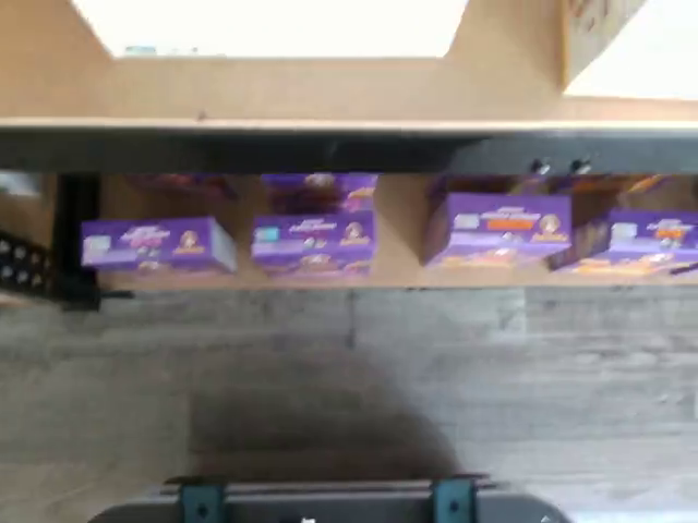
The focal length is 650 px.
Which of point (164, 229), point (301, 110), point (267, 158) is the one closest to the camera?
point (301, 110)

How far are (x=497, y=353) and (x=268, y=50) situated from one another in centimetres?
77.6

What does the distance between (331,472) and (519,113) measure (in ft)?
2.524

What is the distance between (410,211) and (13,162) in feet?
2.153

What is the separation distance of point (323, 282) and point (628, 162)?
2.063 ft

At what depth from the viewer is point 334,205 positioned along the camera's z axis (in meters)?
0.882

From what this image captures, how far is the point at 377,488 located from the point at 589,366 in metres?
0.454

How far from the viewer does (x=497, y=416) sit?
0.971 meters

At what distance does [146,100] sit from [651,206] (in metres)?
0.828

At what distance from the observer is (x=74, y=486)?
950 millimetres

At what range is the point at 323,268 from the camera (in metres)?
0.830

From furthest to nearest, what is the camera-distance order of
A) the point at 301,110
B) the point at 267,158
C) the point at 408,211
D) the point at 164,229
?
the point at 408,211, the point at 164,229, the point at 267,158, the point at 301,110

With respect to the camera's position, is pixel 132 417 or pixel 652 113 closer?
pixel 652 113

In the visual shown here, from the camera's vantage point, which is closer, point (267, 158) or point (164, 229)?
point (267, 158)

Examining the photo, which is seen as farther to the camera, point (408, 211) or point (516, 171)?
point (408, 211)

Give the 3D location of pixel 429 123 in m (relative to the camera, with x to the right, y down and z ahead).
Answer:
(0.030, -0.064, 0.283)

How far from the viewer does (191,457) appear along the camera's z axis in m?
0.956

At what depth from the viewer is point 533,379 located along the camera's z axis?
38.51 inches

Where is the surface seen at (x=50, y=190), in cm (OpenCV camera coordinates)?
(-42.3, -11.5, 91.1)

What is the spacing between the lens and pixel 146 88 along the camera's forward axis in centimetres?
28.1

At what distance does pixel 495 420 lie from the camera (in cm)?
97.0

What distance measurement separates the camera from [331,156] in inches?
12.56

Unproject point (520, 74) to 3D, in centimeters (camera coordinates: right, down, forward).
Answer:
(7.0, -8.6, 28.6)
